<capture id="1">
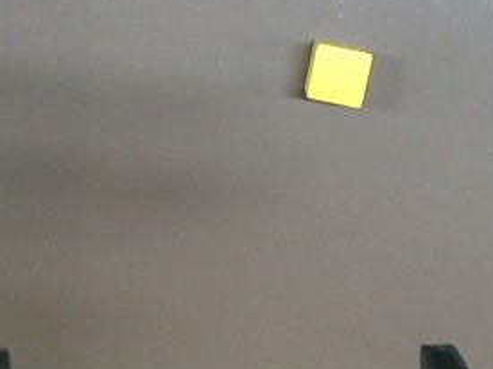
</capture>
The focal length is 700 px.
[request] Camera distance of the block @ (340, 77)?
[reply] 0.610 m
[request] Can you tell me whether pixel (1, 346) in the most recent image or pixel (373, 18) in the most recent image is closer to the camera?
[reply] pixel (373, 18) in the most recent image
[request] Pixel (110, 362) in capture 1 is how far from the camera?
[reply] 0.752 m
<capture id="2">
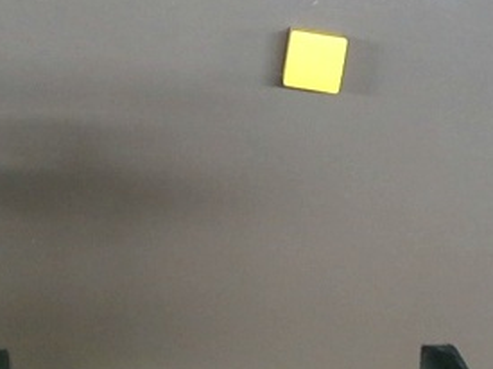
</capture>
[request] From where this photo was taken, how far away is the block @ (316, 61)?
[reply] 0.605 m
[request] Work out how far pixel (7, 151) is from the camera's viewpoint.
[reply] 0.693 m
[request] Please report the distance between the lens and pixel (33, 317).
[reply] 0.744 m
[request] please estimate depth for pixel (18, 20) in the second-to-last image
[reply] 0.656 m
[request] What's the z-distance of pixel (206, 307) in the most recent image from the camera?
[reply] 0.729 m
